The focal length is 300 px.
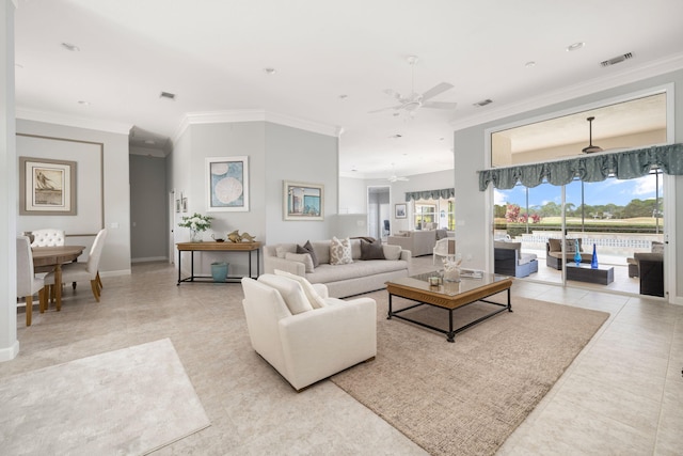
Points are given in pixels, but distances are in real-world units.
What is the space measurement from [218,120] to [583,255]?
22.0 feet

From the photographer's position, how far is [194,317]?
3.53 metres

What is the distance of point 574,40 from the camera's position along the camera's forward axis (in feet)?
11.0

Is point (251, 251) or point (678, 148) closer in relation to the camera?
point (678, 148)

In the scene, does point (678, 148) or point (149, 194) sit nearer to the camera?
point (678, 148)

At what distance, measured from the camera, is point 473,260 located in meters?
5.81

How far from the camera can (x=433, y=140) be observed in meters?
7.62

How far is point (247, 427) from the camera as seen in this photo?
1654mm

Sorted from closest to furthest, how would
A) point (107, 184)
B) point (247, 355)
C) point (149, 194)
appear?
point (247, 355) < point (107, 184) < point (149, 194)

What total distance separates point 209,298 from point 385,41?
4.06m

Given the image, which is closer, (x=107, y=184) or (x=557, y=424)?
(x=557, y=424)

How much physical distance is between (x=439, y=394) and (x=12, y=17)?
15.1ft

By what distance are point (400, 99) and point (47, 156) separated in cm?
638

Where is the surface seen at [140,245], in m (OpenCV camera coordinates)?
(-5.34, 0.45, 7.96)

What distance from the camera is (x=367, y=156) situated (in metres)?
9.47

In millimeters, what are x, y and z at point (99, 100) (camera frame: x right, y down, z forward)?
(-3950, -2075, 4902)

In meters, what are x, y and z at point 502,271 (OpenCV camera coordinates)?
(2.98, 0.81, 5.56)

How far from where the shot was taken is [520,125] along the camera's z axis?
17.0 ft

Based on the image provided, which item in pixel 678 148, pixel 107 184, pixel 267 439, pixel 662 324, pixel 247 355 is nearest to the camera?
pixel 267 439

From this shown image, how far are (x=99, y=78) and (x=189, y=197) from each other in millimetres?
2212

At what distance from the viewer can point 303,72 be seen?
4.00m

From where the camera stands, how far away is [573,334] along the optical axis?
2.88m

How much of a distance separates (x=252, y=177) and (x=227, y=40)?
2.54 m
